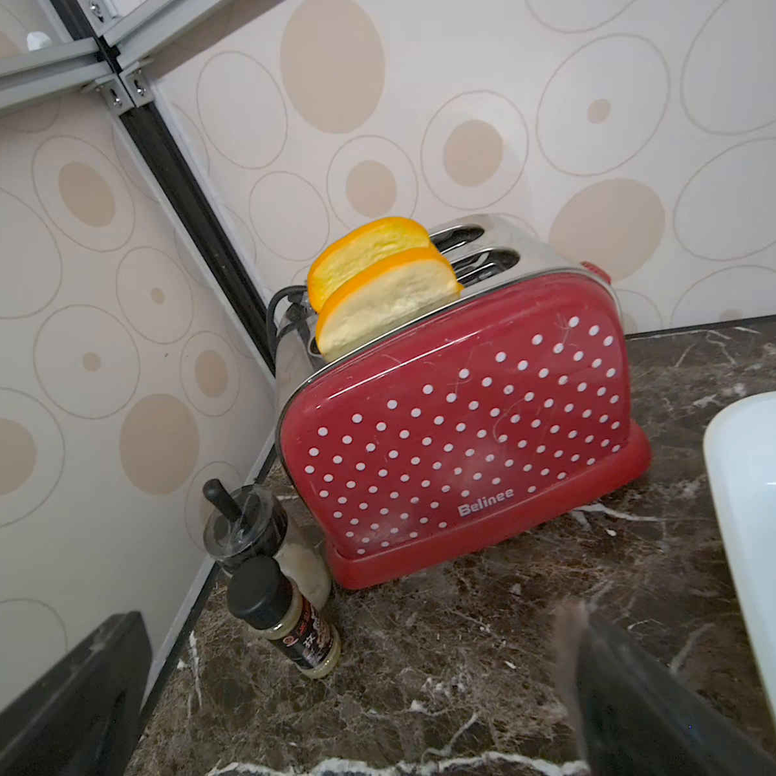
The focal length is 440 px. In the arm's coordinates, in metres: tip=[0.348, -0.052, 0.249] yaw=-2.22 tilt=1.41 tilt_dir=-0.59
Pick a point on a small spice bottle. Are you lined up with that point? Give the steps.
Small spice bottle: at (266, 602)
Where the gripper would land if lowered straight down: below the image
Error right in the image ≈ -0.115 m
Error up in the image ≈ 0.101 m
Image right, in the arm's axes = (cos(yaw), sin(yaw)) = (cos(-2.22), sin(-2.22)) = (-0.605, -0.797)
Image up, in the arm's axes = (-sin(yaw), cos(yaw)) = (0.797, -0.605)
Move = error right × image right + error up × image up = -0.115 × (-0.605, -0.797) + 0.101 × (0.797, -0.605) = (0.150, 0.031) m
New position = tip + move = (0.348, -0.052) + (0.150, 0.031) = (0.498, -0.021) m
Distance to move = √(0.150² + 0.031²) = 0.153 m
Lined up (within 0.02 m)? 0.153 ≥ 0.02, so no
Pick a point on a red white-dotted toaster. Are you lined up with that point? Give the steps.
Red white-dotted toaster: at (464, 429)
Where the gripper would land if lowered straight down: below the image
Error right in the image ≈ 0.035 m
Error up in the image ≈ 0.171 m
Image right, in the arm's axes = (cos(yaw), sin(yaw)) = (cos(-2.22), sin(-2.22)) = (-0.605, -0.797)
Image up, in the arm's axes = (-sin(yaw), cos(yaw)) = (0.797, -0.605)
Move = error right × image right + error up × image up = 0.035 × (-0.605, -0.797) + 0.171 × (0.797, -0.605) = (0.115, -0.131) m
New position = tip + move = (0.348, -0.052) + (0.115, -0.131) = (0.463, -0.183) m
Distance to move = √(0.115² + (-0.131)²) = 0.174 m
Lined up (within 0.02 m)? 0.174 ≥ 0.02, so no
